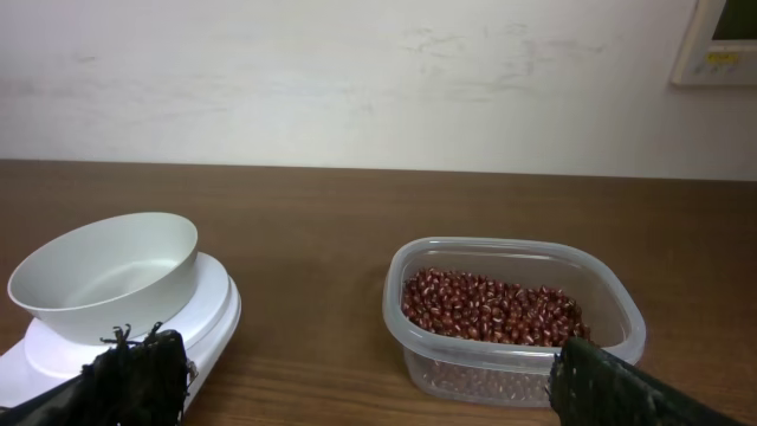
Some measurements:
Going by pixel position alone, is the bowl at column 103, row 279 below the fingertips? No.
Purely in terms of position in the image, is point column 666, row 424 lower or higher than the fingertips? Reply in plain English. In the image, point column 666, row 424 appears lower than the fingertips.
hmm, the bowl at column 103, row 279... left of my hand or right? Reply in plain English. It's left for the bowl at column 103, row 279.
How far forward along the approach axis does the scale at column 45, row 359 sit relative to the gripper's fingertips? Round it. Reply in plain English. 12 centimeters ahead.
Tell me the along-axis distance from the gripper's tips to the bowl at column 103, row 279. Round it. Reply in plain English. That'd be 20 centimeters.
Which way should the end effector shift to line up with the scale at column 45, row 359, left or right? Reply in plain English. Left, that's it.
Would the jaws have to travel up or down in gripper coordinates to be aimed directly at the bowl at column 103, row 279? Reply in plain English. Move down.
